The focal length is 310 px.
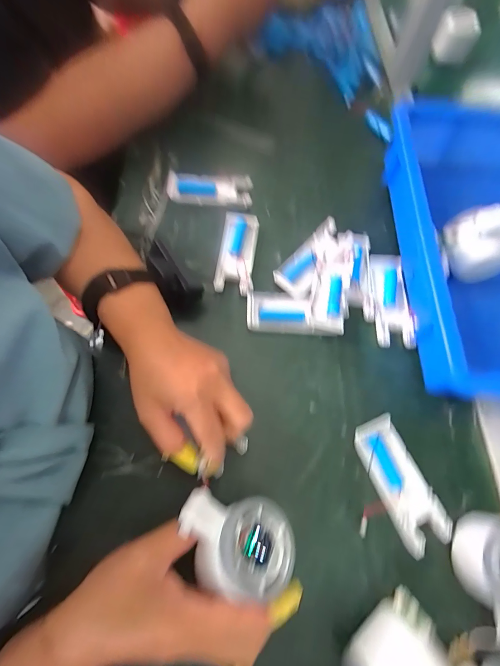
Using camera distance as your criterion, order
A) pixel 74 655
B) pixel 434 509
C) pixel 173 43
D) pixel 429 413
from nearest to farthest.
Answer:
pixel 74 655, pixel 434 509, pixel 429 413, pixel 173 43

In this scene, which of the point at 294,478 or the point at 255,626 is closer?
the point at 255,626

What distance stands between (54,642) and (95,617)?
0.027 metres

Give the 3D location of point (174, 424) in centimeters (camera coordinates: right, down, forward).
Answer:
(-6.2, 7.5, 25.9)

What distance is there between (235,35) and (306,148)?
0.212 meters

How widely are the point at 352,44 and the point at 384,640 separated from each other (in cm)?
77.1

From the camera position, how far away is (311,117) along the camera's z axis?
0.508 m

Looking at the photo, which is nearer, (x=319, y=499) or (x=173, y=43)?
(x=319, y=499)

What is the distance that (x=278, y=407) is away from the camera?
326 mm

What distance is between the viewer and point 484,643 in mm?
237

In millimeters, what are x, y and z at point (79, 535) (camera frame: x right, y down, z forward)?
(-144, 171, 264)

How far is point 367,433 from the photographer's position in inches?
11.95

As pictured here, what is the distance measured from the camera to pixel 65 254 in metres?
0.291

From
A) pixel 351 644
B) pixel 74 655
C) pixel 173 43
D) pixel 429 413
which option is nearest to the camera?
pixel 74 655

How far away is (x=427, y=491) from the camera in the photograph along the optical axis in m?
0.286

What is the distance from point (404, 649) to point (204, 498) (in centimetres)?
17.5

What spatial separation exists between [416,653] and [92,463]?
0.952 feet

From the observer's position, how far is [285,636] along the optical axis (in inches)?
9.60

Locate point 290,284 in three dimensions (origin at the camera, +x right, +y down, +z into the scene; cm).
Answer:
(4.7, -5.5, 36.2)

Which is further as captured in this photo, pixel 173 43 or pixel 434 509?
pixel 173 43

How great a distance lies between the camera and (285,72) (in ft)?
1.774

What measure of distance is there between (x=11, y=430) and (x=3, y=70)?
478 mm

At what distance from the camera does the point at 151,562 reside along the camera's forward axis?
21.3cm
